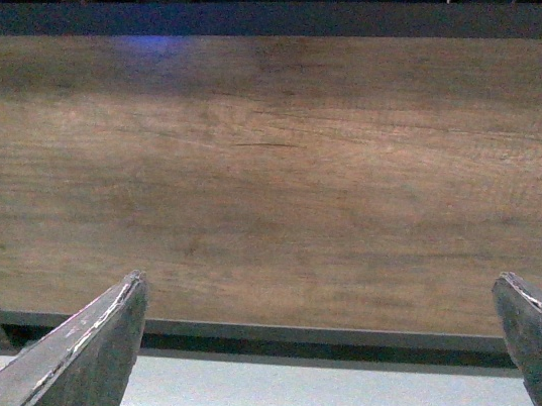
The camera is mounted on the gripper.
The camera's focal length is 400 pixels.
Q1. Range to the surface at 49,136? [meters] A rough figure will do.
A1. 0.47m from the camera.

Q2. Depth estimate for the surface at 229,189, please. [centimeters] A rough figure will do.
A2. It's 48cm away.

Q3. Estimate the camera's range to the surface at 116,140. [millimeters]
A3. Roughly 465mm.

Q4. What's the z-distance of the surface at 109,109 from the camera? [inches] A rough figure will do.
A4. That's 18in.

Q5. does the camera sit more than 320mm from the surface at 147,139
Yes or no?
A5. yes

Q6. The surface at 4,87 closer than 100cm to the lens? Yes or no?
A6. yes

